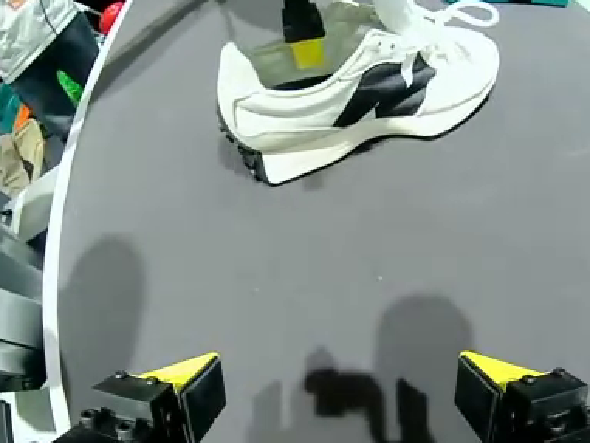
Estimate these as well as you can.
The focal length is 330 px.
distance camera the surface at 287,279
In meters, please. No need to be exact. 0.26 m
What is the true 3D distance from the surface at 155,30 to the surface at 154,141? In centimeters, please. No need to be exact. 35 cm
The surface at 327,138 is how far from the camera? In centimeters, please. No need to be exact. 27 cm
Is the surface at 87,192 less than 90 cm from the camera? yes
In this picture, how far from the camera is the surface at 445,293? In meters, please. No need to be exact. 0.23 m
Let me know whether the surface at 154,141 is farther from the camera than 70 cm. no
